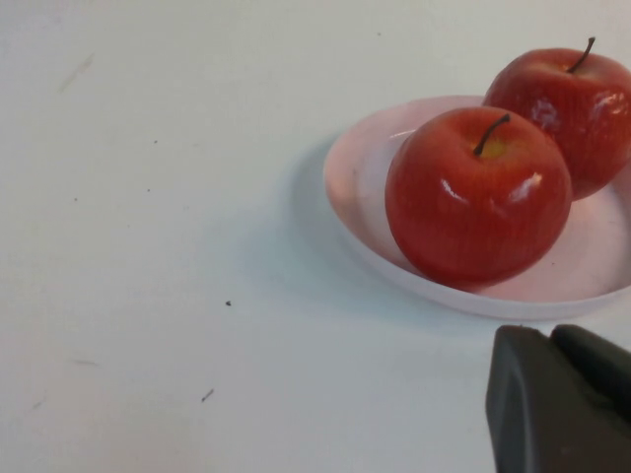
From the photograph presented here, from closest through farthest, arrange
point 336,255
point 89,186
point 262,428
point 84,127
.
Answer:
1. point 262,428
2. point 336,255
3. point 89,186
4. point 84,127

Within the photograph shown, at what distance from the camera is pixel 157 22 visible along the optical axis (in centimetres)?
51.3

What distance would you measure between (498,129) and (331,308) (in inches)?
4.21

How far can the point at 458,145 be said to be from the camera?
0.248m

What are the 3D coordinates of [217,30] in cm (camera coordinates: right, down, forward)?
(-7.9, -18.1, 50.4)

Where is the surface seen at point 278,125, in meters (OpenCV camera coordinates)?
(-0.022, -0.078, 0.392)

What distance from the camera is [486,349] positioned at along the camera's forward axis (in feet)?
0.850

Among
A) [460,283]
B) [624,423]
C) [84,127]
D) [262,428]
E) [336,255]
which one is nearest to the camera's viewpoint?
[624,423]

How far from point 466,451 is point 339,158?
183 millimetres

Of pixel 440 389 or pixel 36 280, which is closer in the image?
pixel 440 389

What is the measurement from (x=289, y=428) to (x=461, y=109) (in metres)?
0.157

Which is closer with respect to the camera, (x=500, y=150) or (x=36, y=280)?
(x=500, y=150)

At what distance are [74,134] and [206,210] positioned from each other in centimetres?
12.0

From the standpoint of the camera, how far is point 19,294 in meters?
0.282

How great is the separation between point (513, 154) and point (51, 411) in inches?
8.26

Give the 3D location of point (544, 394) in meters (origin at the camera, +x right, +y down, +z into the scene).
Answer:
(0.032, 0.021, 0.083)

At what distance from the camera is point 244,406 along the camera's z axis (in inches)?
9.34

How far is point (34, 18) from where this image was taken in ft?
1.706

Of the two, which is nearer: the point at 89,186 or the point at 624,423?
the point at 624,423

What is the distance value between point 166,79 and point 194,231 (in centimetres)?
17.4

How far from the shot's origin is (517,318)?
0.270 metres

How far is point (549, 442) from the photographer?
0.232ft

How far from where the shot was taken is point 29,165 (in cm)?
35.8
